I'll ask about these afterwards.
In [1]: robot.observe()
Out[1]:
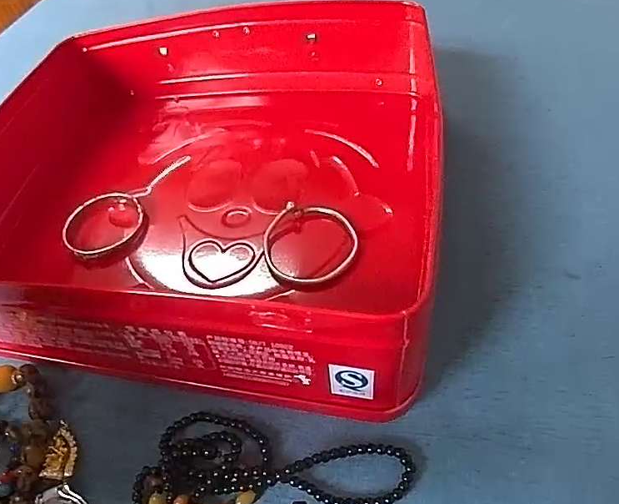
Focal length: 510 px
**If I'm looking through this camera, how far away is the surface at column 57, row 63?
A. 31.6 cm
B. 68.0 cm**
A.

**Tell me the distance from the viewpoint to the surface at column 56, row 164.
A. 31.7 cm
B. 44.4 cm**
A.

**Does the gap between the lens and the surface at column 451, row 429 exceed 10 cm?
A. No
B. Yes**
B.

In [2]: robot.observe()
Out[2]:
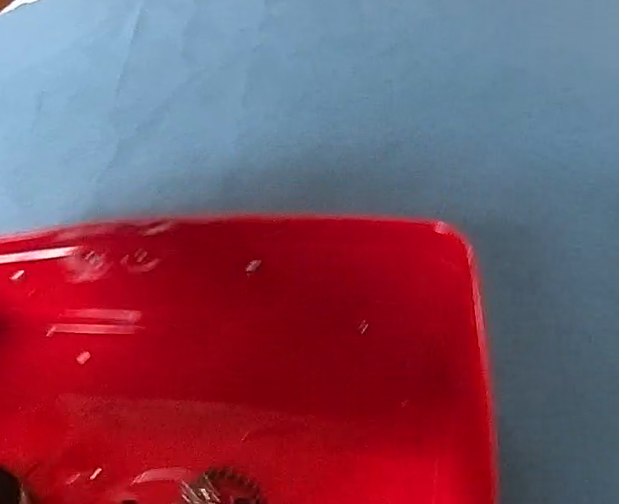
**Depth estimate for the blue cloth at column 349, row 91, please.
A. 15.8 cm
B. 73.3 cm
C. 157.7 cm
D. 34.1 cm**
D.

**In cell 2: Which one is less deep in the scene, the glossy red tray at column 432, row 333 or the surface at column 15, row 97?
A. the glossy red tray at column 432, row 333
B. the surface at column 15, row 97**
A.

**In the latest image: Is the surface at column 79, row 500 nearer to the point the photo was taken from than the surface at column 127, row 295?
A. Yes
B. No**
A.

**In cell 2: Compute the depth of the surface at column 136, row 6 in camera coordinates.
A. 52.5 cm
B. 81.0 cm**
A.

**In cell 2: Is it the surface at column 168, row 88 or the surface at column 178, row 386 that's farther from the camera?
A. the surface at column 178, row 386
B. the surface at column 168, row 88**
B.

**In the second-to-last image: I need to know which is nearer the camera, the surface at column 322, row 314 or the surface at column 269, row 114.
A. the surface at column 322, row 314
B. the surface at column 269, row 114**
A.

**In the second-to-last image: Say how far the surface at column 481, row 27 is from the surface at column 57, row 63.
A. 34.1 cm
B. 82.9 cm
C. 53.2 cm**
A.

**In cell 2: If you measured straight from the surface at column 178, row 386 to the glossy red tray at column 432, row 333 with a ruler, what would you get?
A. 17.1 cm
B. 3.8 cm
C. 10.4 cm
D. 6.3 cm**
C.

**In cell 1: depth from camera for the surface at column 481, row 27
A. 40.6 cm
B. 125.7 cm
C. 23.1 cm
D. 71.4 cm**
A.

